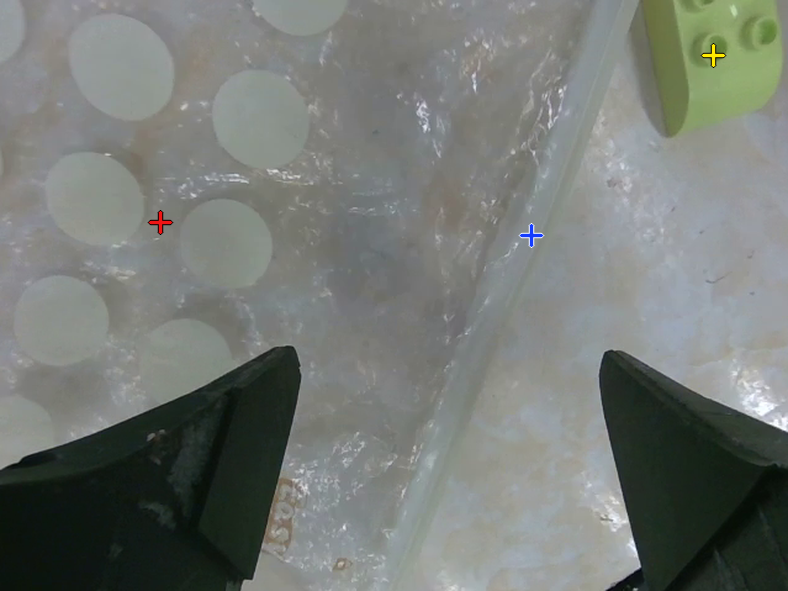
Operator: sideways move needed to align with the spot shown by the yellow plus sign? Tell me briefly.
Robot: I'd say 8.2 cm right.
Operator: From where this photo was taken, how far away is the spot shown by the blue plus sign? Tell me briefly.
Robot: I'd estimate 19.1 cm.
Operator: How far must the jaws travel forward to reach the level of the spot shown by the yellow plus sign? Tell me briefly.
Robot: 7.9 cm more.
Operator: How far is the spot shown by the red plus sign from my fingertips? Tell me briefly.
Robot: 10.9 cm in a straight line.
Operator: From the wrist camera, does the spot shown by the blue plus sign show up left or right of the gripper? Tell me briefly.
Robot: It's right for the spot shown by the blue plus sign.
